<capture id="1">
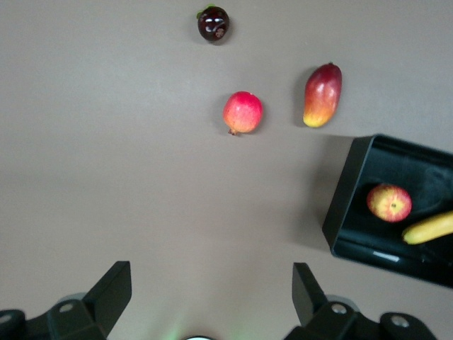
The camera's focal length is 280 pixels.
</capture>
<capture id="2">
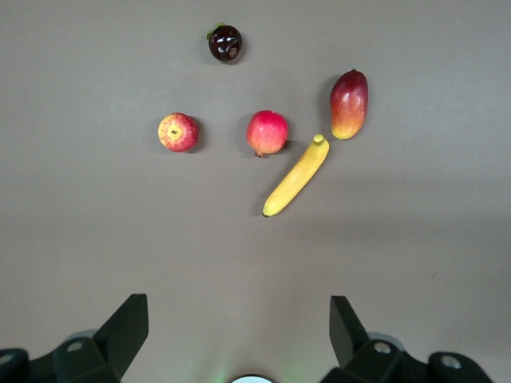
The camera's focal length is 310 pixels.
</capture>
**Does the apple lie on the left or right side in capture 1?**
Right.

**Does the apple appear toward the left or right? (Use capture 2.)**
Left.

